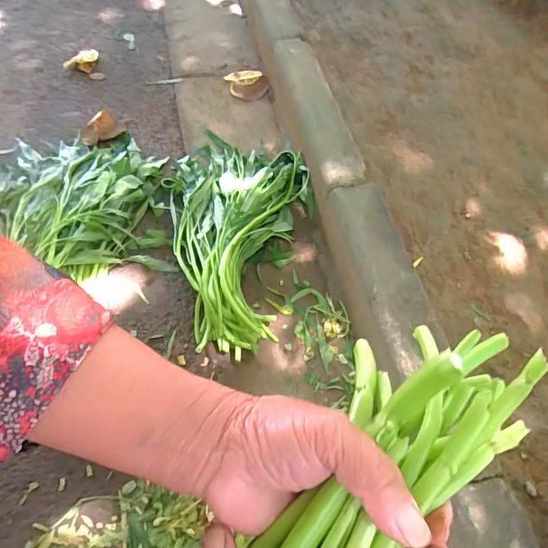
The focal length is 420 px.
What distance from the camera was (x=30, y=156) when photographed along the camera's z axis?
0.903 meters

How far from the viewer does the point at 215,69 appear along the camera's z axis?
3.624ft

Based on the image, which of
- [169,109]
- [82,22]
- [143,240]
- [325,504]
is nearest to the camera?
[325,504]

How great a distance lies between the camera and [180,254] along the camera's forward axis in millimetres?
777

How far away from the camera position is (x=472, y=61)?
1.023 m

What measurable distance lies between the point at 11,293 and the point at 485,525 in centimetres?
54.7

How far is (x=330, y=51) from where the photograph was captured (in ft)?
3.370

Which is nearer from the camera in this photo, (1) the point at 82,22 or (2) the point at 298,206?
(2) the point at 298,206

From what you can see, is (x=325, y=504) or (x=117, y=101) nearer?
(x=325, y=504)

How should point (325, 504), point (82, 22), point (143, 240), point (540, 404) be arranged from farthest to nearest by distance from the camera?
point (82, 22) > point (143, 240) > point (540, 404) > point (325, 504)

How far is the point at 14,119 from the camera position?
0.975 m

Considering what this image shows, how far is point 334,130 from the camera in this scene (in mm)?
857

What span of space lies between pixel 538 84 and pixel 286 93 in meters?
0.601

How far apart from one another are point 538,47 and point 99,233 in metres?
1.153

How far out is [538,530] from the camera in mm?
517

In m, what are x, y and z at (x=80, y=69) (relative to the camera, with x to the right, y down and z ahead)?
(-0.490, -0.517, 1.059)

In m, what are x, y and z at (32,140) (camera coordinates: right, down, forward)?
(-0.538, -0.298, 0.936)

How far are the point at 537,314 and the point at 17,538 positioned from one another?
823 millimetres

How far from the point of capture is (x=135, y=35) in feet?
3.829

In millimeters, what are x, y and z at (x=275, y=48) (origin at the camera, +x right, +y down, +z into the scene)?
(4, -535, 997)

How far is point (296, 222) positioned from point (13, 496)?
65.4 cm

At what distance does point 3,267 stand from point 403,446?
8.38 inches

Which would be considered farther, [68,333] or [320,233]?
[320,233]
